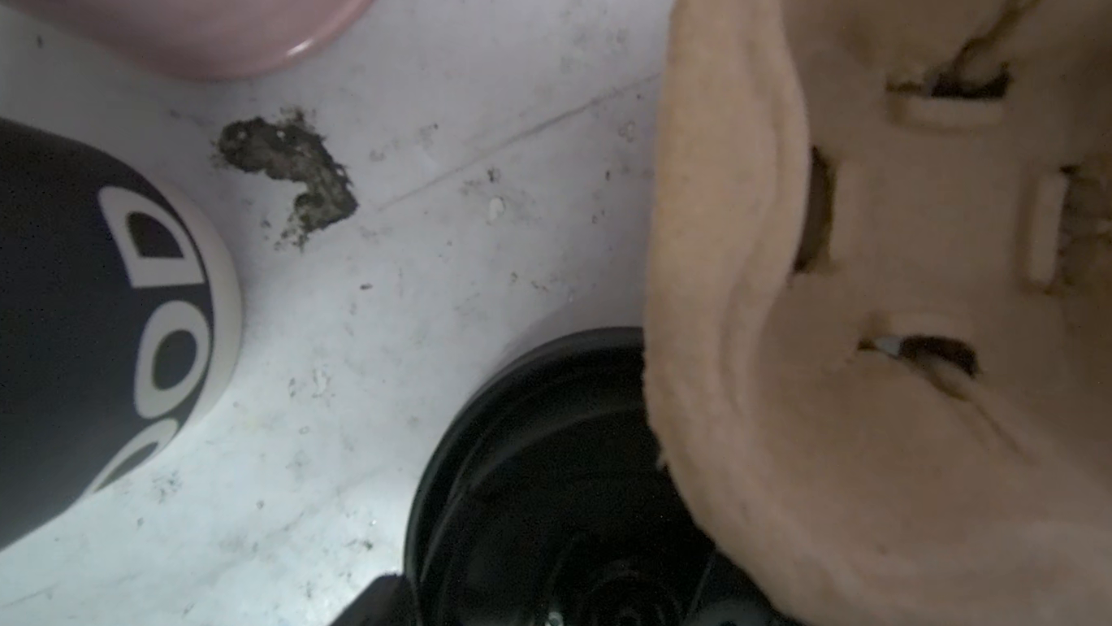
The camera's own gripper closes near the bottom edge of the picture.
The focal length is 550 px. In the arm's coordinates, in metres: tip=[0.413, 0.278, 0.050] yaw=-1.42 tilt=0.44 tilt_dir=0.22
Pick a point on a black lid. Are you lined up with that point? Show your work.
Black lid: at (606, 618)
Where the gripper would land: (611, 589)
Error right in the image ~ -0.001 m
Error up in the image ~ -0.006 m
Image right, in the arm's axes = (cos(yaw), sin(yaw)) = (cos(-1.42), sin(-1.42)) = (0.150, -0.989)
Image up, in the arm's axes = (-sin(yaw), cos(yaw)) = (0.989, 0.150)
Move = error right * image right + error up * image up = -0.001 * (0.150, -0.989) + (-0.006) * (0.989, 0.150) = (-0.006, 0.000) m
Target = tip + move = (0.413, 0.278) + (-0.006, 0.000) = (0.407, 0.278) m
Length of the move = sqrt((-0.006)**2 + 0.000**2) = 0.006 m
Lined up (within 0.02 m)? 0.006 < 0.02, so yes
